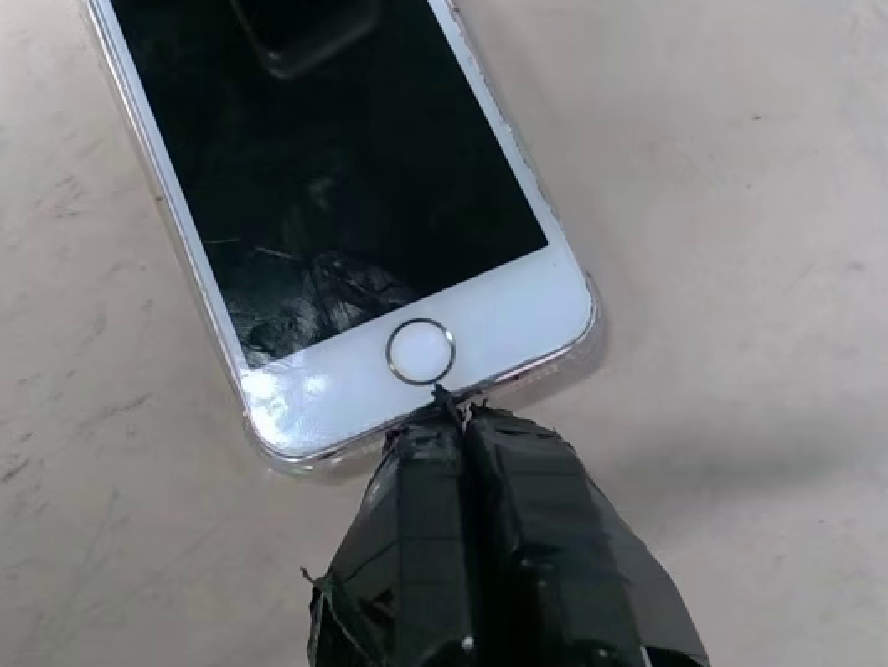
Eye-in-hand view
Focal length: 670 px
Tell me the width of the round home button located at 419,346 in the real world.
11 mm
